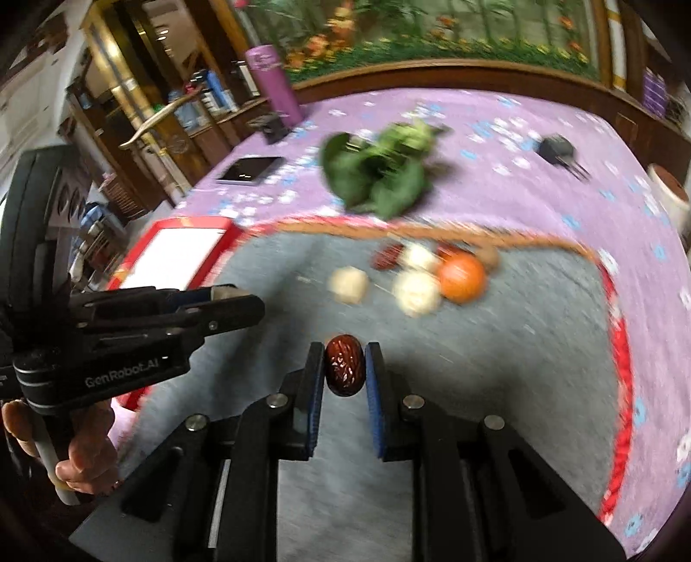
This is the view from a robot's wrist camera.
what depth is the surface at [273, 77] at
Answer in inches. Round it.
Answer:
17
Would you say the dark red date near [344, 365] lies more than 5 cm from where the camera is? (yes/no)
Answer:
yes
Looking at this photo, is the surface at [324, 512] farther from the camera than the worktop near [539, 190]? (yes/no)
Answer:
no
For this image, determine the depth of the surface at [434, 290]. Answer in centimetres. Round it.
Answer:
17
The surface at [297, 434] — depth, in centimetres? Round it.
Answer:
7
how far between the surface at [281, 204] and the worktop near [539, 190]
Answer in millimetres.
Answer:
315
